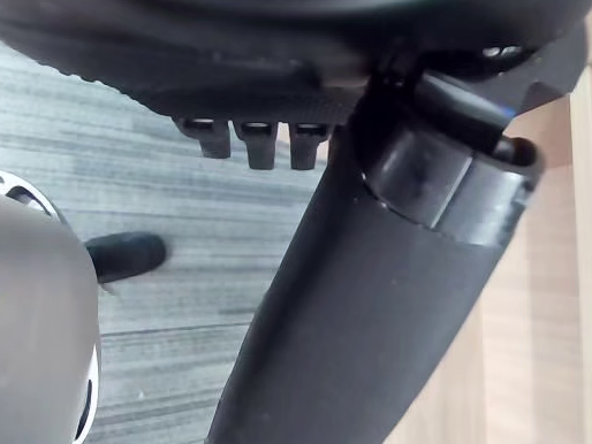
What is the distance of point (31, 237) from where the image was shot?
0.149m

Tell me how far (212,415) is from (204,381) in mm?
59

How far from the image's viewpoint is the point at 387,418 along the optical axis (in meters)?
0.067

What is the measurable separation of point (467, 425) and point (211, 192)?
71.7 centimetres

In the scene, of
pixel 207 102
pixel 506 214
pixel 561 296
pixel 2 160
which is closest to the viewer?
pixel 506 214

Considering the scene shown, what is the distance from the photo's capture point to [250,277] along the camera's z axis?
2.080 ft

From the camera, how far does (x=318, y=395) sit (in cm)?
6.2

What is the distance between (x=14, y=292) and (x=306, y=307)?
0.434 ft

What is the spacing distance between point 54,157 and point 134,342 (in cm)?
30.4

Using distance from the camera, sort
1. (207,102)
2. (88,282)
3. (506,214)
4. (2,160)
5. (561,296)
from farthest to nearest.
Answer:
1. (561,296)
2. (2,160)
3. (88,282)
4. (207,102)
5. (506,214)

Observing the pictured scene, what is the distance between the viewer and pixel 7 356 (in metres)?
0.128

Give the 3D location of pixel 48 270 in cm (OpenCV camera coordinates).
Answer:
(-10.4, 2.1, 15.1)

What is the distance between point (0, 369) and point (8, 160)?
50.7 cm

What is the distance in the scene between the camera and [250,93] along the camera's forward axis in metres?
0.064

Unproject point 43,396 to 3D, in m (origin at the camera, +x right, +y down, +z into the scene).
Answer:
(-0.098, 0.068, 0.139)

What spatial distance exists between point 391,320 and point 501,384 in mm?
840

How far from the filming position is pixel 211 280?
606 millimetres

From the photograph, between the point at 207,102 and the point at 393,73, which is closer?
the point at 393,73

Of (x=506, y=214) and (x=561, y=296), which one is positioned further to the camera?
(x=561, y=296)

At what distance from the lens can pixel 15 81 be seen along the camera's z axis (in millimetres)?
521

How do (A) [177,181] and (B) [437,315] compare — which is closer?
(B) [437,315]

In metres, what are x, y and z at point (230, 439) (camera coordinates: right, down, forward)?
(-0.014, 0.046, 0.073)

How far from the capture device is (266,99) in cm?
6.8
